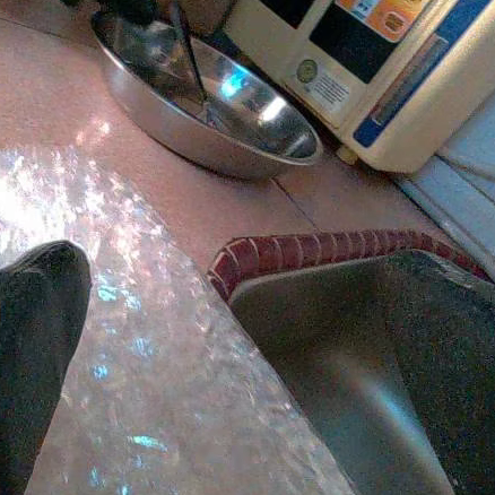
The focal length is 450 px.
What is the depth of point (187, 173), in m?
0.249
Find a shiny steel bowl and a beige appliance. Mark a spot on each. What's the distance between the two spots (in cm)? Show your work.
Shiny steel bowl: at (252, 111), depth ≈ 35.3 cm
Beige appliance: at (392, 59), depth ≈ 33.3 cm
Difference across the image ≈ 10.7 cm
Depth difference = 35.3 - 33.3 = 2.0 cm
Distance = √(difference across the image² + depth difference²) = √(10.7² + 2.0²) = 10.9 cm
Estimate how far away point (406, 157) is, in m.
0.372
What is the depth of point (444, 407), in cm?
7.9
